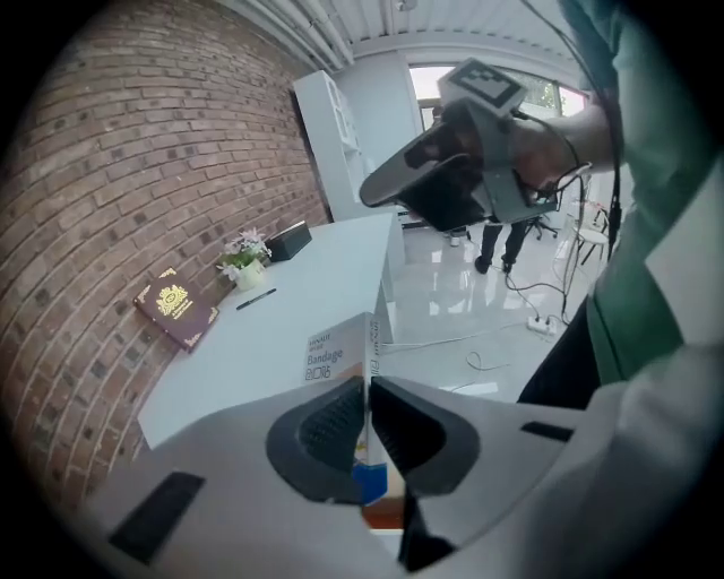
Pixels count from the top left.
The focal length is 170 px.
From the lens, point [386, 138] is about 176.7cm away.
The direct distance between point [442, 209] and point [335, 249] works out to 51.4cm.
Comparing how far point [517, 262] and point [335, 249] are from the camera, the nearer is point [335, 249].
Seen from the camera, point [412, 376] lies at a depth of 87.6cm.
Between point [442, 209] and point [439, 325], the lens is nearest to point [442, 209].
The direct distance between point [462, 256] and point [386, 138] works out to 178.5cm.
Straight-line distance, point [412, 376] to point [517, 262]: 159.6cm.
